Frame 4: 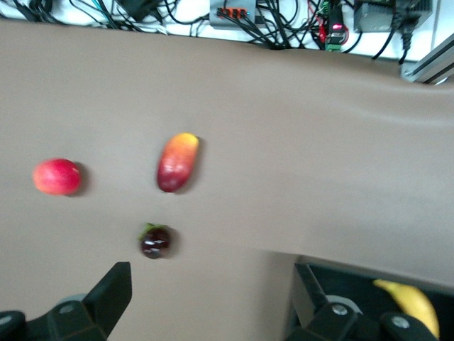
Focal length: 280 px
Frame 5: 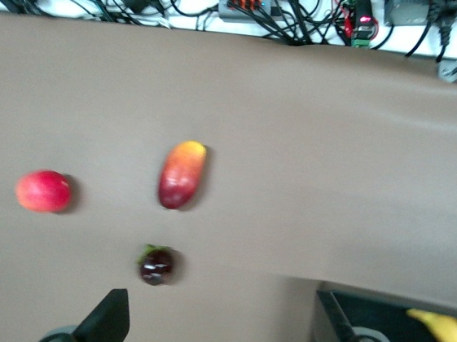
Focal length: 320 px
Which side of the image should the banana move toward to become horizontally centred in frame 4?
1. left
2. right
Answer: 1
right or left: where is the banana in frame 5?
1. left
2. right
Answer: 2
